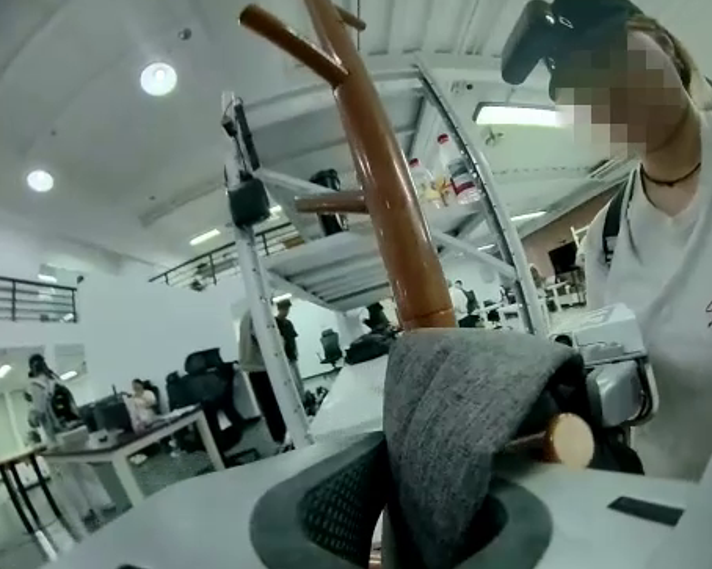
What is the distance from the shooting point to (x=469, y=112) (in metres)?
1.733

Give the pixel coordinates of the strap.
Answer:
[461,405]

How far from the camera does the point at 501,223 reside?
0.480 m

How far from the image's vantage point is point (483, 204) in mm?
515

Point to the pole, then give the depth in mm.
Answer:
(386, 188), 129 mm

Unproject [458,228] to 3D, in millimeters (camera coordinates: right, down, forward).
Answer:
(317, -185, 699)

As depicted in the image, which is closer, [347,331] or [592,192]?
[347,331]

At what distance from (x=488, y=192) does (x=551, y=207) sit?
5961mm

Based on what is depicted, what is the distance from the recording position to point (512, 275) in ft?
1.518

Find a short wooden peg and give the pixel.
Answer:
(570, 438)

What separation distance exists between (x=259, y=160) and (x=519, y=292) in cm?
87.8

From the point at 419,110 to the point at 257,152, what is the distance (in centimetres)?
53.7

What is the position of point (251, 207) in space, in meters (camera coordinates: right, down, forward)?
(-0.209, -0.155, 0.463)

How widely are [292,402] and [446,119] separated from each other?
78.0cm

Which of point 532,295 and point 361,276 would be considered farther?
point 361,276

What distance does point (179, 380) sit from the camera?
171.3cm

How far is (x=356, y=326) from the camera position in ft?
7.547

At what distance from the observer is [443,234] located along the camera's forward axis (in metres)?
0.474

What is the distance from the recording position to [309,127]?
695 millimetres

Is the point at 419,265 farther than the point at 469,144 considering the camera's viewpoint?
No
